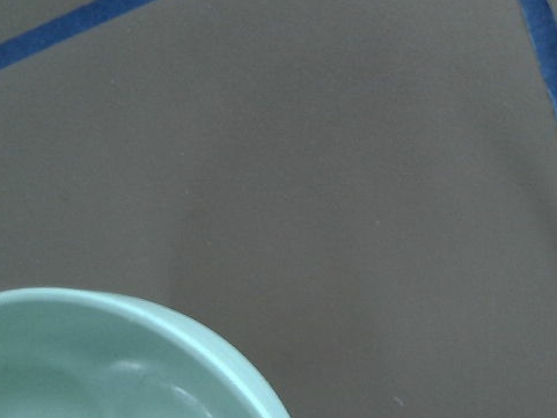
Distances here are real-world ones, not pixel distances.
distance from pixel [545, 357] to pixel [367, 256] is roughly 0.077 m
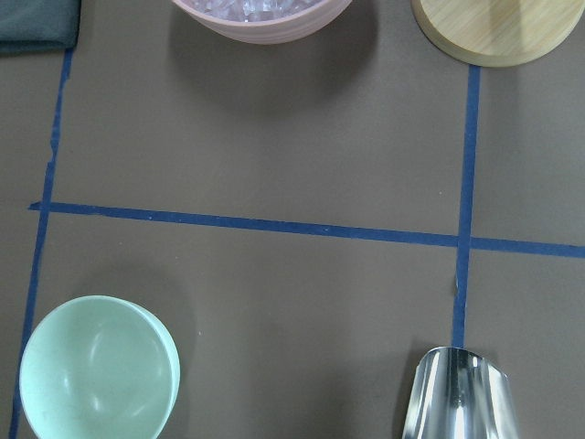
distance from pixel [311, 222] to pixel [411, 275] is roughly 0.100 m
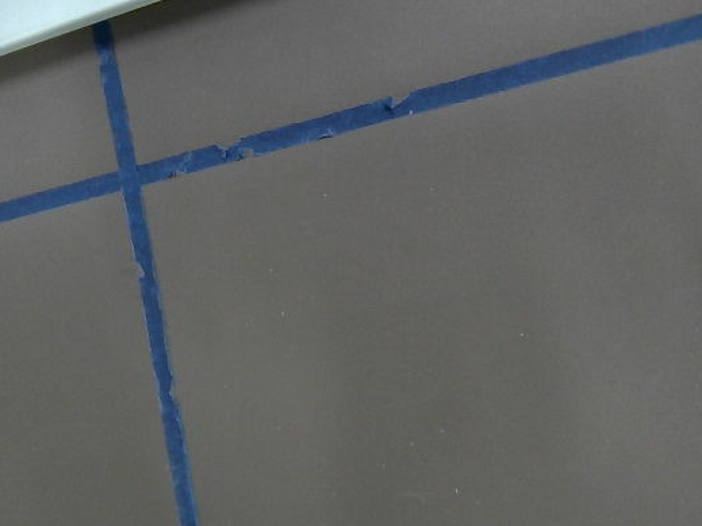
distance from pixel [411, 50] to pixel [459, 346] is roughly 0.130 m
